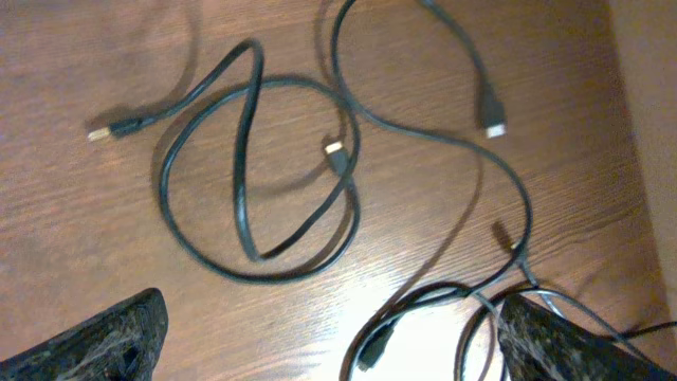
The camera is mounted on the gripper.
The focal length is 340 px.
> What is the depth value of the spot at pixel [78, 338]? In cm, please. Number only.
6.7
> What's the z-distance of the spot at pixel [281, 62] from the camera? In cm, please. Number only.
27.4
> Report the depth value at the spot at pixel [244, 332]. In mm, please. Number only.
268
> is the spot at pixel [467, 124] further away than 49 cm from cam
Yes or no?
No
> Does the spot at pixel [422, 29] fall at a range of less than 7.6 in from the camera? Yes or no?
No
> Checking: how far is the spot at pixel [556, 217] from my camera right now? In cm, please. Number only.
35.4
